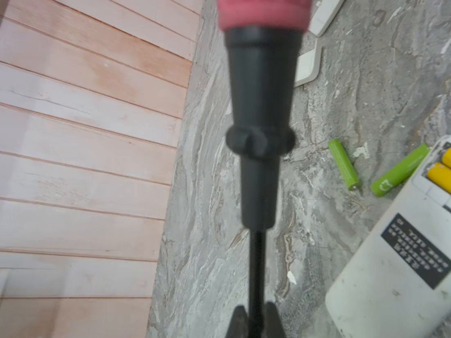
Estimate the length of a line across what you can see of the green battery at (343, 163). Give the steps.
True size ~ 4.2 cm
Endpoints: (332, 140), (356, 189)
Size in the image = sqrt((356 - 332)**2 + (189 - 140)**2) = 55 px
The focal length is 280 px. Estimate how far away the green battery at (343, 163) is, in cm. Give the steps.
Distance = focal length * true size / size in the image = 280 * 4.2 / 55 = 21.4 cm
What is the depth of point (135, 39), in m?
0.592
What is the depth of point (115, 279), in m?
0.517
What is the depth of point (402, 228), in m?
0.159
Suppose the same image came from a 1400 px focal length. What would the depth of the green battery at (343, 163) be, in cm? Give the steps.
Distance = focal length * true size / size in the image = 1400 * 4.2 / 55 = 106.9 cm
